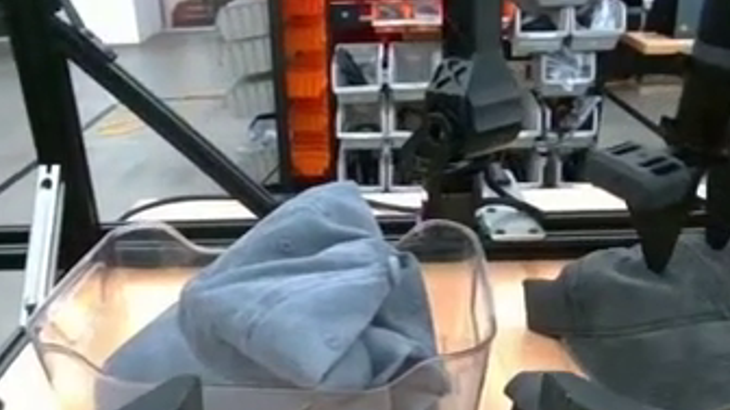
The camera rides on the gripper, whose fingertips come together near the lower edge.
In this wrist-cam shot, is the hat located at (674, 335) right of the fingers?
Yes

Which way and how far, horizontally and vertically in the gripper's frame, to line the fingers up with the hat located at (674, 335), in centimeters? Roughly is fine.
To line the gripper up with the hat located at (674, 335) in its own frame, it should move 24 cm right and 14 cm down.

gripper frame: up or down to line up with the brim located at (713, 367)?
For pointing at the brim located at (713, 367), the required vertical shift in the end effector's frame is down.

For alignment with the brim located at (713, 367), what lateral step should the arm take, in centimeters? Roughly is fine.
Laterally, the brim located at (713, 367) lies away from the gripper tips by 24 cm right.

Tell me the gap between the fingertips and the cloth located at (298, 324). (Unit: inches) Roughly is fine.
The Euclidean distance from the gripper fingertips to the cloth located at (298, 324) is 9 in.

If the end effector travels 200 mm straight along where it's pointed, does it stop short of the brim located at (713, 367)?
Yes

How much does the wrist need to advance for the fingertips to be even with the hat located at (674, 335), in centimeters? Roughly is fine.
The fingertips would come level with the hat located at (674, 335) after a forward move of 32 cm.

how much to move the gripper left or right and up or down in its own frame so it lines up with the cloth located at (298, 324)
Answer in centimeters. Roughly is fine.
The in-plane displacement from the gripper axis to the cloth located at (298, 324) amounts to 1 cm left and 8 cm down.

